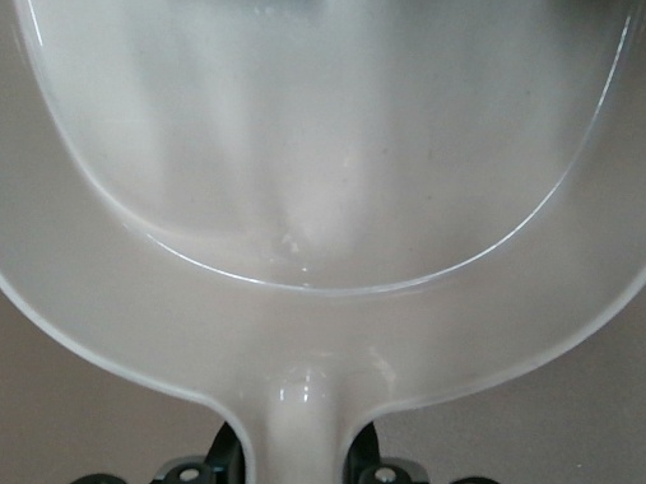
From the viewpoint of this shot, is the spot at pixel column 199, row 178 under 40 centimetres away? yes
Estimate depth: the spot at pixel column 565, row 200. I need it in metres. 0.163 metres
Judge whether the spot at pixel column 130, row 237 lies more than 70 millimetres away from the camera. yes
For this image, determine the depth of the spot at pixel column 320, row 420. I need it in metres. 0.134 metres
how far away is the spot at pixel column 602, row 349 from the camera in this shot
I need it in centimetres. 19.2 centimetres
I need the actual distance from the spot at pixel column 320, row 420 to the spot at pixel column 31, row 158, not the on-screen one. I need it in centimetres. 12.3 centimetres
